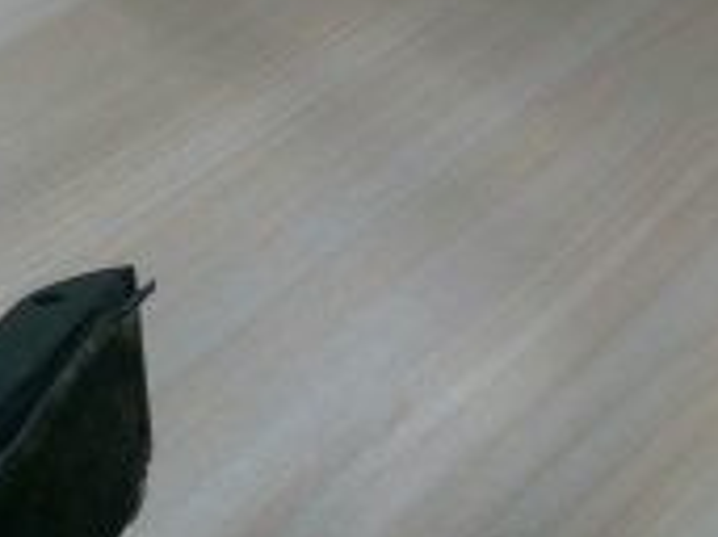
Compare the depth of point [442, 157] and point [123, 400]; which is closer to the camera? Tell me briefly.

Going with point [123, 400].

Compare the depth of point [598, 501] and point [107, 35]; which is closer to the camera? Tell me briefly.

Going with point [598, 501].

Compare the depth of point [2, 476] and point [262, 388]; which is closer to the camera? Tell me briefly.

Going with point [2, 476].

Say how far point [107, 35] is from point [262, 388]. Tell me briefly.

approx 85 mm

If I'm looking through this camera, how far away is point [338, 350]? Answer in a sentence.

I'd estimate 146 mm.

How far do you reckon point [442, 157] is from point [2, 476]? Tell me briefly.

Looks like 115 mm.

